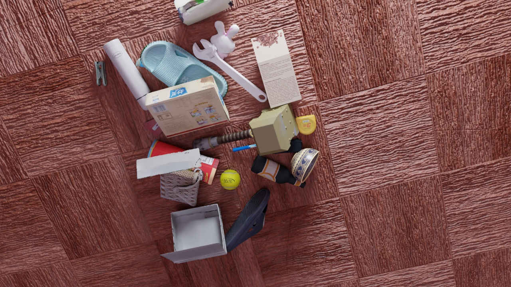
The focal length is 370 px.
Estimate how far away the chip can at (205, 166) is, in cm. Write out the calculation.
Opposite edges: (149, 149), (215, 171)
Physical size across the line of sight ≈ 22.3 cm
Apparent size = √((215 - 149)² + (171 - 149)²) = 70 px
Distance from the camera = focal length × physical size / apparent size = 370 × 22.3 / 70 = 117.9 cm
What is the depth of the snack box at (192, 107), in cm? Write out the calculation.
Opposite edges: (153, 117), (222, 98)
Physical size across the line of sight ≈ 21.6 cm
Apparent size = √((222 - 153)² + (117 - 98)²) = 72 px
Distance from the camera = focal length × physical size / apparent size = 370 × 21.6 / 72 = 111.0 cm
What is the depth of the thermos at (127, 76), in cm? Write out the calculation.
Opposite edges: (106, 43), (147, 109)
Physical size across the line of sight ≈ 23.8 cm
Apparent size = √((147 - 106)² + (109 - 43)²) = 78 px
Distance from the camera = focal length × physical size / apparent size = 370 × 23.8 / 78 = 112.9 cm
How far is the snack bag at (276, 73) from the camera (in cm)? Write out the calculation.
Opposite edges: (267, 33), (287, 103)
Physical size across the line of sight ≈ 21.7 cm
Apparent size = √((287 - 267)² + (103 - 33)²) = 73 px
Distance from the camera = focal length × physical size / apparent size = 370 × 21.7 / 73 = 110.0 cm
